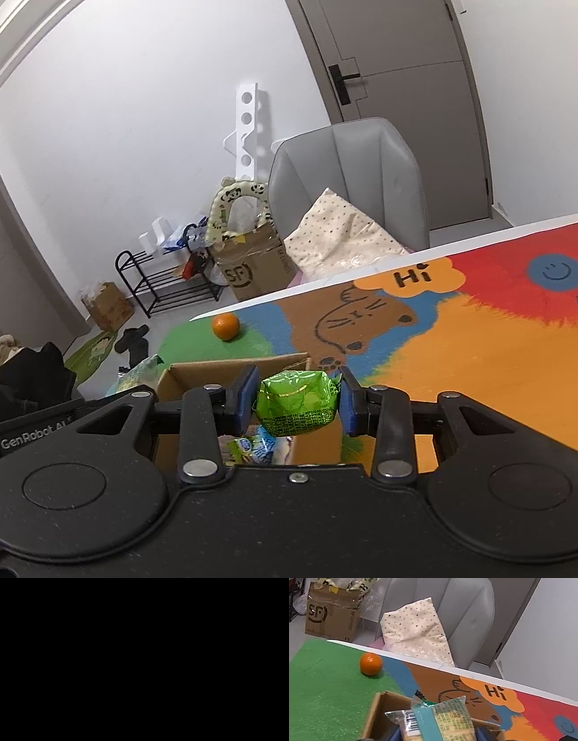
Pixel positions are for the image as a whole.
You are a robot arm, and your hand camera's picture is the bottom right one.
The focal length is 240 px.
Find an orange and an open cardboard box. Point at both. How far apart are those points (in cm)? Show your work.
Orange: at (371, 664), depth ≈ 41.6 cm
Open cardboard box: at (374, 713), depth ≈ 23.6 cm
Difference in the image plane ≈ 8.0 cm
Depth difference = 41.6 - 23.6 = 18.0 cm
Straight-line distance = √(difference in the image plane² + depth difference²) = √(8.0² + 18.0²) = 19.7 cm
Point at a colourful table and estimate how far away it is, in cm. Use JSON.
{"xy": [320, 696], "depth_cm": 34.0}
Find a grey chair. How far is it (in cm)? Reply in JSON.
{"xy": [442, 601], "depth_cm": 103.6}
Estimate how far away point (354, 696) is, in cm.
37.2
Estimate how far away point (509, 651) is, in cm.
209.0
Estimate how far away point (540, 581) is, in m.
1.82
